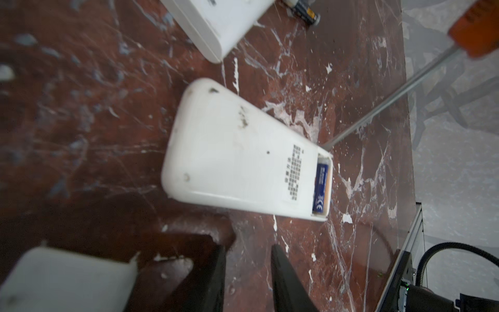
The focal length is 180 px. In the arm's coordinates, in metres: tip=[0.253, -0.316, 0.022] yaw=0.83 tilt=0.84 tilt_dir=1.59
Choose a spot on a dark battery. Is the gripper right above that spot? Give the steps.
Dark battery: at (309, 14)
Going straight down, the gripper lands at: (233, 248)
Offset right in the image ≈ 0.070 m
Offset up in the image ≈ 0.168 m
Image right, in the arm's axes = (cos(yaw), sin(yaw)) = (cos(0.83), sin(0.83)) = (0.675, 0.738)
Image up, in the arm's axes = (-sin(yaw), cos(yaw)) = (-0.738, 0.675)
Move = offset right × image right + offset up × image up = 0.070 × (0.675, 0.738) + 0.168 × (-0.738, 0.675) = (-0.077, 0.165) m
New position = tip + move = (0.253, -0.316) + (-0.077, 0.165) = (0.176, -0.151) m
Distance to move = √((-0.077)² + 0.165²) = 0.182 m
Lined up (within 0.02 m)? 0.182 ≥ 0.02, so no
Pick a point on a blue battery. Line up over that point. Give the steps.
Blue battery: at (321, 186)
Going straight down, the gripper lands at: (233, 248)
Offset right in the image ≈ 0.062 m
Offset up in the image ≈ 0.032 m
Image right, in the arm's axes = (cos(yaw), sin(yaw)) = (cos(0.83), sin(0.83)) = (0.675, 0.738)
Image up, in the arm's axes = (-sin(yaw), cos(yaw)) = (-0.738, 0.675)
Move = offset right × image right + offset up × image up = 0.062 × (0.675, 0.738) + 0.032 × (-0.738, 0.675) = (0.018, 0.067) m
New position = tip + move = (0.253, -0.316) + (0.018, 0.067) = (0.271, -0.249) m
Distance to move = √(0.018² + 0.067²) = 0.069 m
Lined up already (within 0.02 m)? 0.069 ≥ 0.02, so no
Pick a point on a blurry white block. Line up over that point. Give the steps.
Blurry white block: at (68, 278)
Going straight down, the gripper lands at: (233, 248)
Offset right in the image ≈ -0.070 m
Offset up in the image ≈ 0.009 m (measured in the arm's xy plane; from this camera angle, the point appears below the landing spot)
Image right, in the arm's axes = (cos(yaw), sin(yaw)) = (cos(0.83), sin(0.83)) = (0.675, 0.738)
Image up, in the arm's axes = (-sin(yaw), cos(yaw)) = (-0.738, 0.675)
Move = offset right × image right + offset up × image up = -0.070 × (0.675, 0.738) + 0.009 × (-0.738, 0.675) = (-0.054, -0.046) m
New position = tip + move = (0.253, -0.316) + (-0.054, -0.046) = (0.199, -0.362) m
Distance to move = √((-0.054)² + (-0.046)²) = 0.071 m
Lined up already (within 0.02 m)? 0.071 ≥ 0.02, so no
